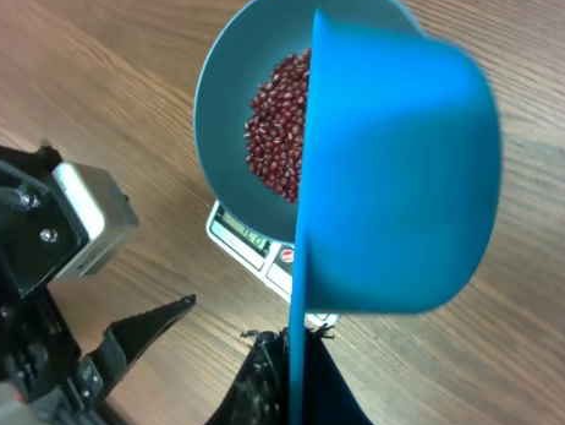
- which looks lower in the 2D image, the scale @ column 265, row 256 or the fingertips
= the fingertips
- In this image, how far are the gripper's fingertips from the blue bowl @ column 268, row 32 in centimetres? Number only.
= 25.1
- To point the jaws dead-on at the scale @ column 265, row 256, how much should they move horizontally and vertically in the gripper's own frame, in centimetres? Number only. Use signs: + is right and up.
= (-3.1, -11.8)
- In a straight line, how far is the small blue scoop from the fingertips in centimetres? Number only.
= 4.8
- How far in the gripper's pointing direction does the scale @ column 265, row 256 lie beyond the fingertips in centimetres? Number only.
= 23.7
